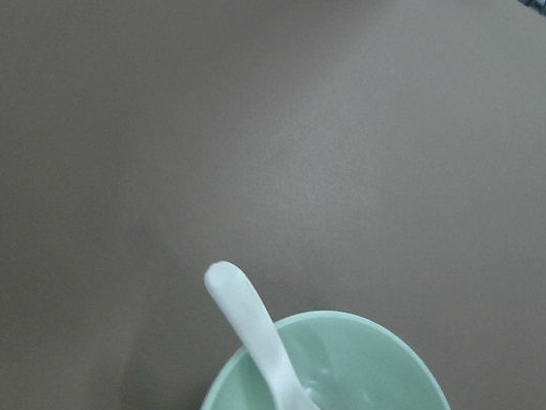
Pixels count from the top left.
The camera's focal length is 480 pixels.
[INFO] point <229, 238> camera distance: 11 inches.
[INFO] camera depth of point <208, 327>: 10 inches.
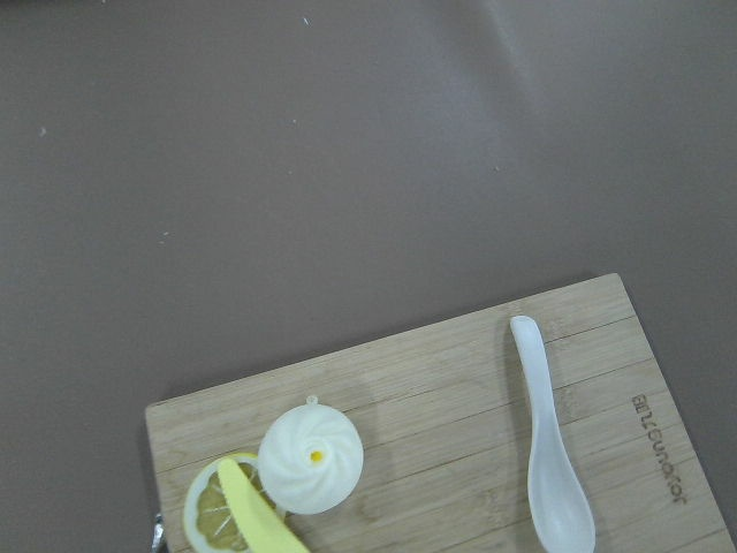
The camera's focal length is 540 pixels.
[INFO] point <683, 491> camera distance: 13 inches.
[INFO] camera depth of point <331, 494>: 11 inches.
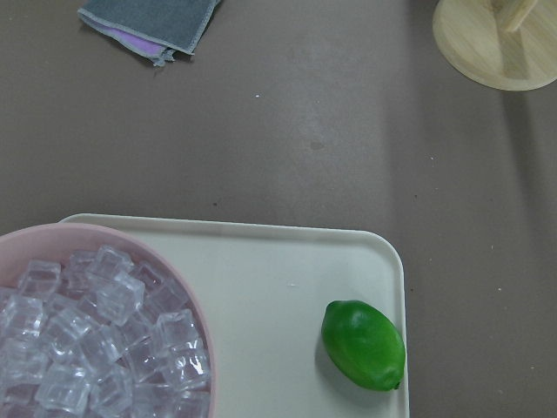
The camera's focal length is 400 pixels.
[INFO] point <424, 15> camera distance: 18 inches.
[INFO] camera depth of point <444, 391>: 12 inches.
